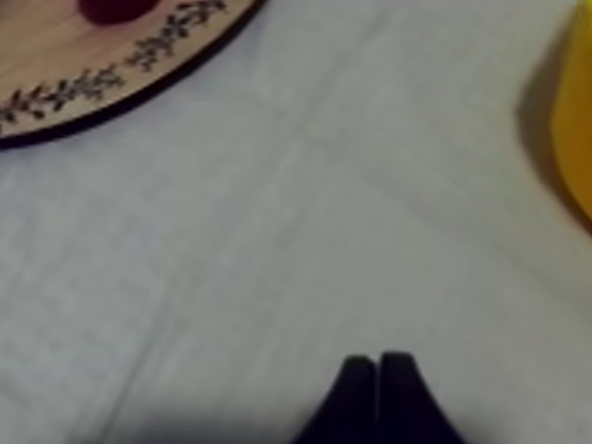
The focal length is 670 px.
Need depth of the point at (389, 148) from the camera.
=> I'd estimate 31.1 centimeters.
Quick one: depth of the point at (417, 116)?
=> Around 31.9 centimeters.
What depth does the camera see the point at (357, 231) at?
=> Close to 29.4 centimeters.
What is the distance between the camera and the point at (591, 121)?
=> Maybe 25.0 centimeters.
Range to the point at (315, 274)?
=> Close to 28.6 centimeters.
